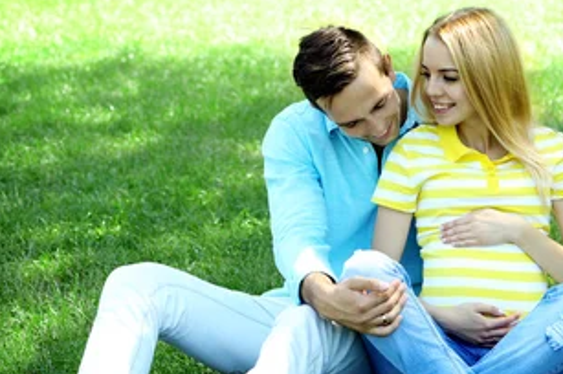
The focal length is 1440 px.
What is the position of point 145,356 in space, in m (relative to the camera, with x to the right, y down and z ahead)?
(-0.34, 0.43, 3.66)

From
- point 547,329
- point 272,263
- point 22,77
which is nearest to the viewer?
point 547,329

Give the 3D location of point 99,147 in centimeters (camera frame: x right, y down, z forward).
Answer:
(-96, -21, 775)

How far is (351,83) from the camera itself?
375 cm

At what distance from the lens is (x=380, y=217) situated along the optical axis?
12.9 feet

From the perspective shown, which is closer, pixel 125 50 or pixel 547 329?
pixel 547 329

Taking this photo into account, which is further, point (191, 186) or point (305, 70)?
point (191, 186)

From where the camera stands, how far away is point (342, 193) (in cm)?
405

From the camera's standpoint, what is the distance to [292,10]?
13554 mm

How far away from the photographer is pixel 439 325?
380cm

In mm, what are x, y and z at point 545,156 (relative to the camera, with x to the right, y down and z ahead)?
(715, -82, 3861)

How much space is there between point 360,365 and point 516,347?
468 mm

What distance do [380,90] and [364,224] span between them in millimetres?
461

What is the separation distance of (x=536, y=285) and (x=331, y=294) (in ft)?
2.00

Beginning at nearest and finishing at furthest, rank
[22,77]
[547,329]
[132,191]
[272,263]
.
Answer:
[547,329] < [272,263] < [132,191] < [22,77]

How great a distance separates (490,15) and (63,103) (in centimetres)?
545

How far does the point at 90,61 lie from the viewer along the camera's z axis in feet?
34.7

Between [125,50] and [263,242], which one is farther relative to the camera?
[125,50]

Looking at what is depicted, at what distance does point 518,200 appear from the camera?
3.87 m

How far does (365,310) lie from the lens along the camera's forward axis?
3.55 metres

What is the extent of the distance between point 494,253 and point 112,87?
5.95 meters

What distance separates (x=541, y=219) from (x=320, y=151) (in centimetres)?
65

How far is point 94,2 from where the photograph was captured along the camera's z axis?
552 inches
